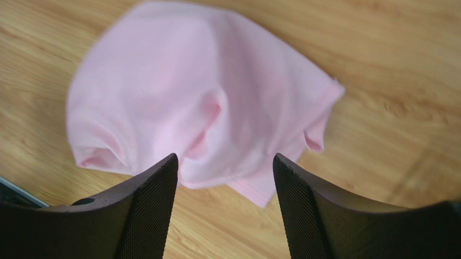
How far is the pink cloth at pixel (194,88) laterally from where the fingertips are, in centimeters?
About 3.0 cm left.

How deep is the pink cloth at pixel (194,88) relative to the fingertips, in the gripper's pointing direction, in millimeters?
About 86 mm.

